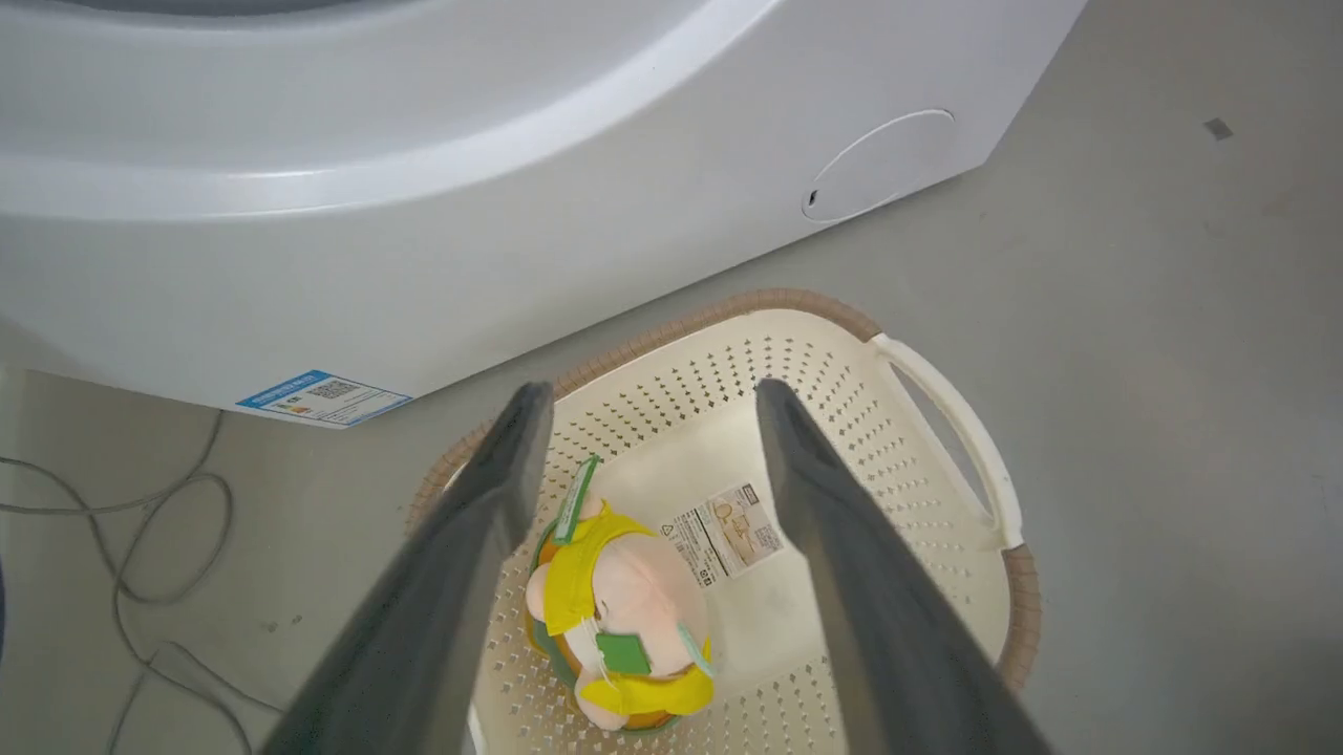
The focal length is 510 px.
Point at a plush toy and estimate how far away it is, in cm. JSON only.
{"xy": [617, 609], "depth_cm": 28.7}
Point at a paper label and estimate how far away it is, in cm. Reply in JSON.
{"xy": [725, 538], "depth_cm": 38.9}
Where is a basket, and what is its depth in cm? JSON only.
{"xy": [659, 441], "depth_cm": 41.1}
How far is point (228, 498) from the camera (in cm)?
51.0
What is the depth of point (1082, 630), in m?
0.339
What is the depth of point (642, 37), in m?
0.233
